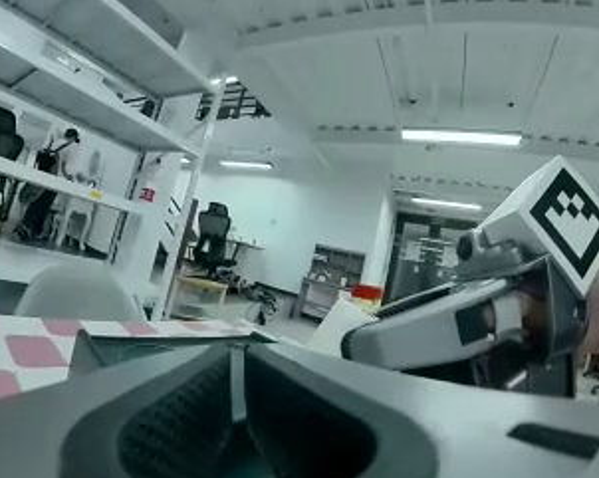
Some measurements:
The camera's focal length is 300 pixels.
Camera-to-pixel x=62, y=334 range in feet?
1.1 feet
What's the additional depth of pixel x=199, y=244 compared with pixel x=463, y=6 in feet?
7.2 feet
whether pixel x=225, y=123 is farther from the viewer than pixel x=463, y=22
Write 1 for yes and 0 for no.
1
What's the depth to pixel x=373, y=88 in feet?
10.0 feet
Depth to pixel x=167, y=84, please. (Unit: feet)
5.5 feet
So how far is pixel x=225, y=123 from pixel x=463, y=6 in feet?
13.4 feet
